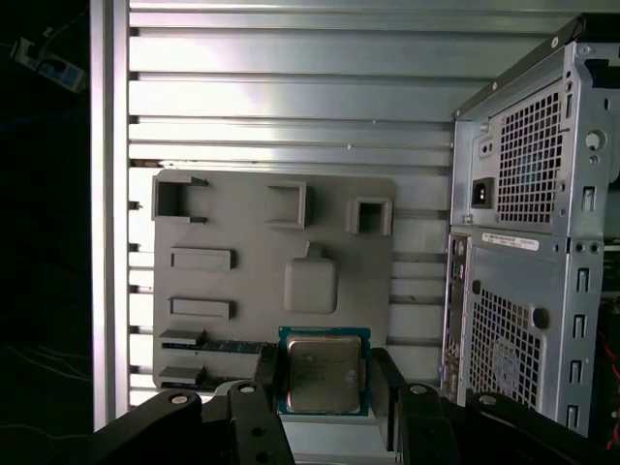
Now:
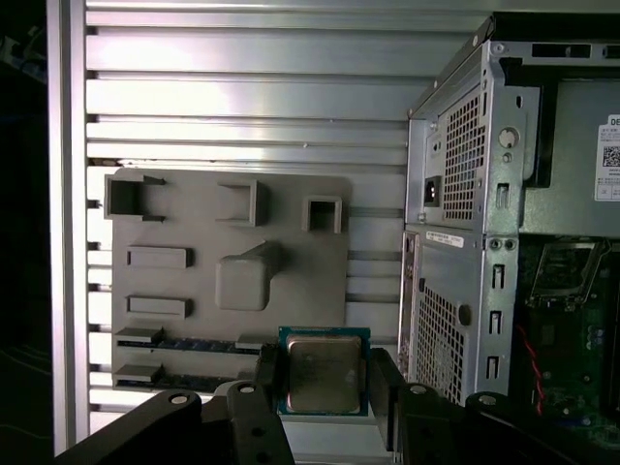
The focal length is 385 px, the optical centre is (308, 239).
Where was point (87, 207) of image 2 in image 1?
[129, 209]
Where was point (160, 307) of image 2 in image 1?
[203, 309]
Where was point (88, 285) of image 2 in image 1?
[129, 286]
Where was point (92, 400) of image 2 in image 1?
[133, 402]
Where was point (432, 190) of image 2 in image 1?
[482, 192]
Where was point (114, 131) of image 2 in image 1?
[156, 132]
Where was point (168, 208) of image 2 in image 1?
[210, 210]
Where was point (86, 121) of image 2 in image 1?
[128, 122]
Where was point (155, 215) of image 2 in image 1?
[196, 216]
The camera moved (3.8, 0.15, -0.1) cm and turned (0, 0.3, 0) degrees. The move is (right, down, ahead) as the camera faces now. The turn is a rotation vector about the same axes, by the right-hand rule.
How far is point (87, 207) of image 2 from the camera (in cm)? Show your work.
Match in image 1: (129, 209)
Lens distortion: small
With the camera's turn undone = (129, 209) rotated by (0, -0.3, 0) degrees = (127, 209)
Parallax in x = 127 - 87 = 40 px
Pixels from centre = 127 - 308 = -181 px
Depth = (focal length * move right - pixels from centre * move ahead) / parallax = (385 * 3.8 - (-181) * (-0.1)) / 40 = (1463 - 18.1) / 40 = 1444.9 / 40 = 36.1 cm
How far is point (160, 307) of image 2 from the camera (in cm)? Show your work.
Match in image 1: (203, 309)
Lens distortion: small
With the camera's turn undone = (203, 309) rotated by (0, -0.3, 0) degrees = (201, 309)
Parallax in x = 201 - 160 = 41 px
Pixels from centre = 201 - 308 = -107 px
Depth = (focal length * move right - pixels from centre * move ahead) / parallax = (385 * 3.8 - (-107) * (-0.1)) / 41 = (1463 - 10.7) / 41 = 1452.3 / 41 = 35.4 cm
